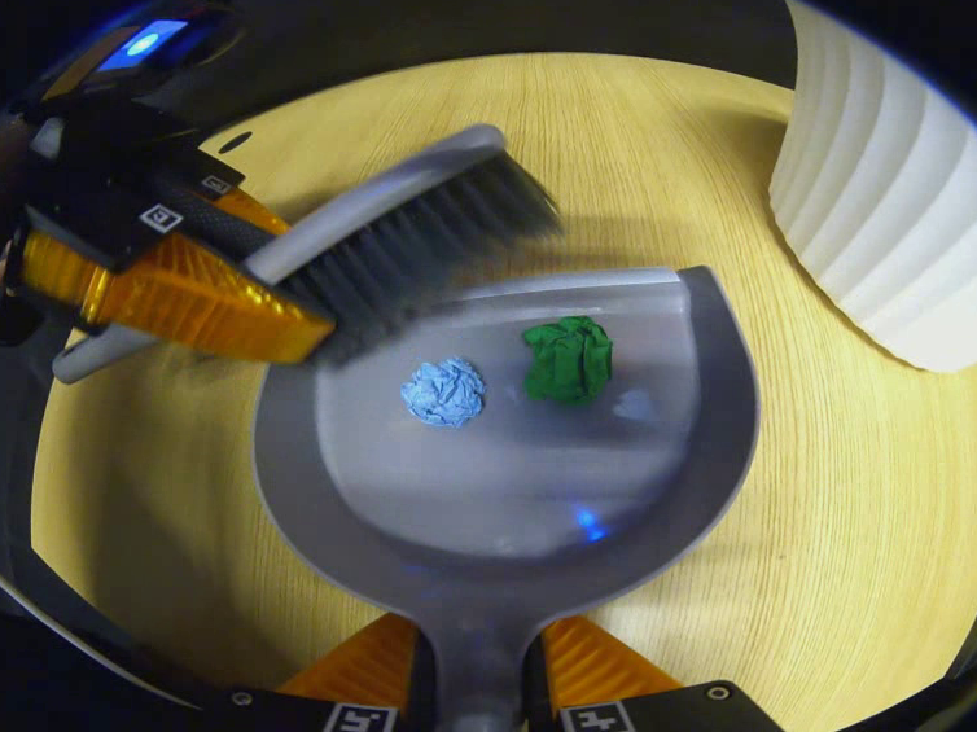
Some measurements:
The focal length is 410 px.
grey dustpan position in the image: (528, 514)
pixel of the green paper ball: (569, 359)
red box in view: 0.
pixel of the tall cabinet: Not visible.
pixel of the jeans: Not in view.
